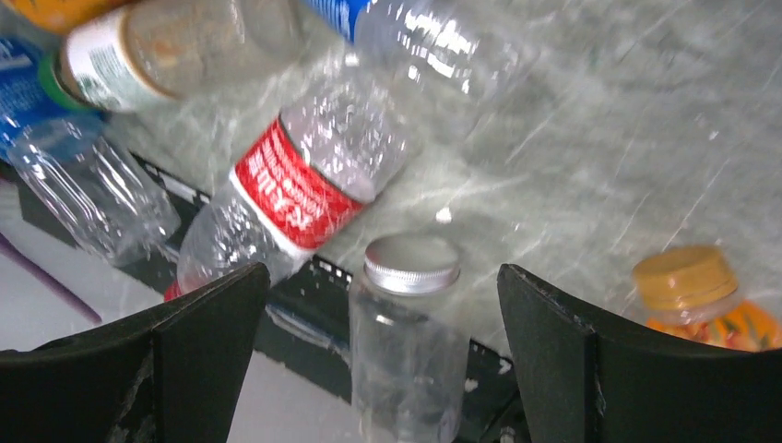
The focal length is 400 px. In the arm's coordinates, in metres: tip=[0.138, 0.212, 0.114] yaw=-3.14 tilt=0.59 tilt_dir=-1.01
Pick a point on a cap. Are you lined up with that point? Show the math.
Cap: pixel (685, 277)
Spot straight below the gripper: (448, 190)
Offset right in the picture ≈ 0.120 m
Offset up in the picture ≈ -0.020 m
Picture right, in the arm's axes = (cos(yaw), sin(yaw)) = (cos(-3.14), sin(-3.14)) = (-1.000, -0.002)
Picture up, in the arm's axes = (-sin(yaw), cos(yaw)) = (0.002, -1.000)
Move = offset right * picture right + offset up * picture up = 0.120 * (-1.000, -0.002) + (-0.020) * (0.002, -1.000) = (-0.120, 0.020) m
Target = tip + move = (0.138, 0.212) + (-0.120, 0.020) = (0.018, 0.232) m
Length of the move = sqrt((-0.120)^2 + 0.020^2) = 0.122 m
Lined up (within 0.02 m)? 0.122 >= 0.02, so no
